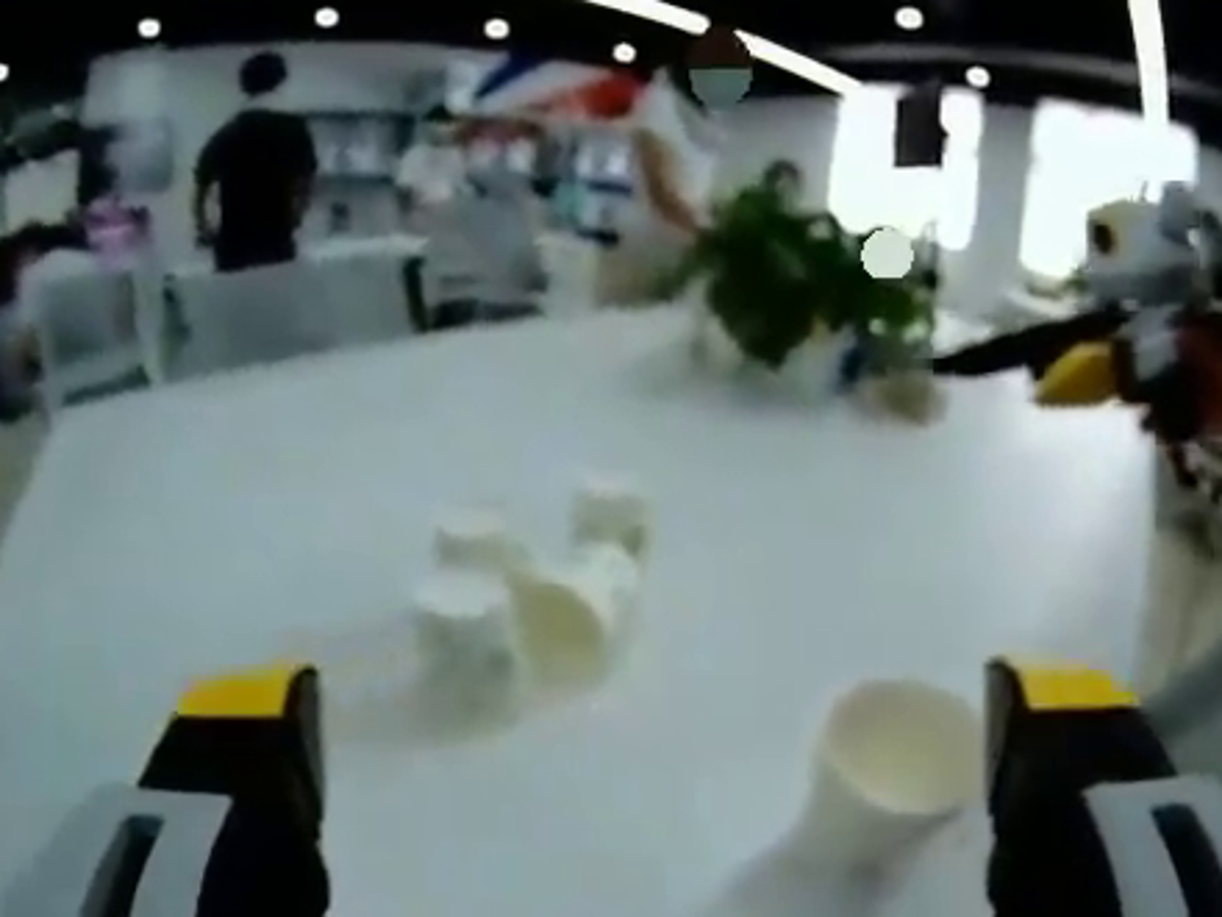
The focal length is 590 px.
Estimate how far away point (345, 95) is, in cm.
398.2
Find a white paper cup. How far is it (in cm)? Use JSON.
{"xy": [901, 748], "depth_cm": 20.5}
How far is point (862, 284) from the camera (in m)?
0.781
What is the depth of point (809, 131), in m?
5.312
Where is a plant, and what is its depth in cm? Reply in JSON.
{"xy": [784, 270], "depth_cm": 75.3}
